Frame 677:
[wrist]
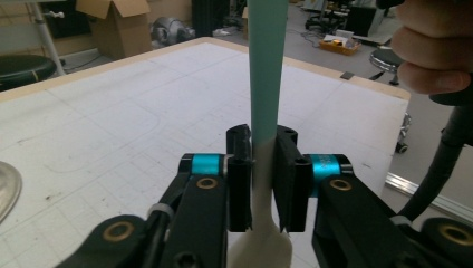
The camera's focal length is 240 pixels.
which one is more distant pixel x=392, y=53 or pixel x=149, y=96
Seen from the camera, of pixel x=392, y=53 and pixel x=149, y=96 the further one is pixel x=392, y=53.

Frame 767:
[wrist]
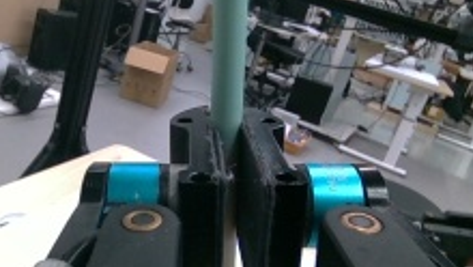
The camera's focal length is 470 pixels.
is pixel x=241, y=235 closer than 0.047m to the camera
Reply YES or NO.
NO

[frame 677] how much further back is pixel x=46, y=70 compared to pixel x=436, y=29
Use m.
The front-to-back separation from pixel x=436, y=29 back to pixel x=46, y=70 is 0.879m.

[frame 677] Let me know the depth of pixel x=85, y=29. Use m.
Pixel x=85, y=29 appears at a camera distance of 2.230m.

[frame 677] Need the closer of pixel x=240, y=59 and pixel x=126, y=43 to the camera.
Of pixel x=240, y=59 and pixel x=126, y=43, the lower depth value goes to pixel x=240, y=59.

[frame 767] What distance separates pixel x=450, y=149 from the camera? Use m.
The camera sees pixel x=450, y=149 at a depth of 4.527m.

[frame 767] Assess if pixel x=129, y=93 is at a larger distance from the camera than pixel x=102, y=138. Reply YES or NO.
YES

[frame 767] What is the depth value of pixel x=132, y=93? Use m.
The image puts pixel x=132, y=93 at a depth of 3.113m.

